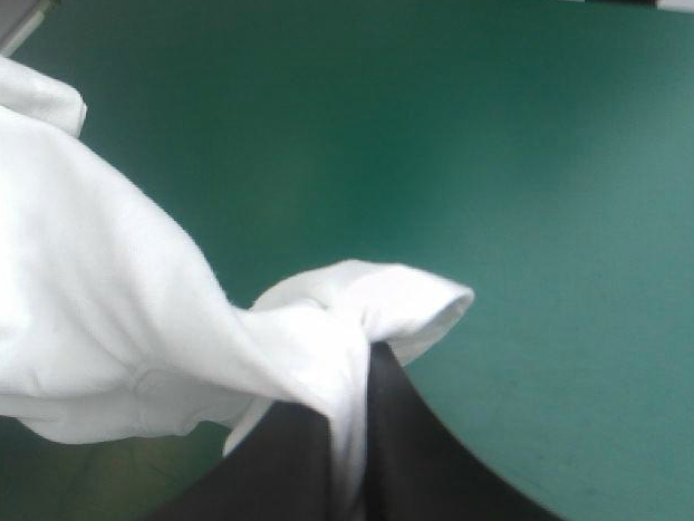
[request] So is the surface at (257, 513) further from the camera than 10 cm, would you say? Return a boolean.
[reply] false
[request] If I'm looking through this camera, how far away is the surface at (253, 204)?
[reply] Somewhere near 56.7 cm.
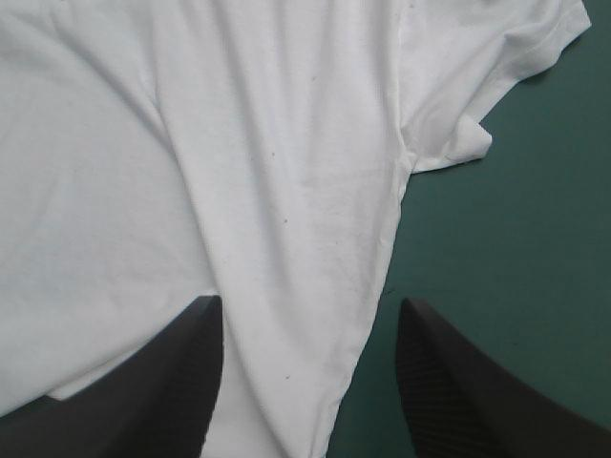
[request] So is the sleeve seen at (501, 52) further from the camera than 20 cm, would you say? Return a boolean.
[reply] true
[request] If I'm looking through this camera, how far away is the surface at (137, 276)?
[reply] Somewhere near 35.5 cm.
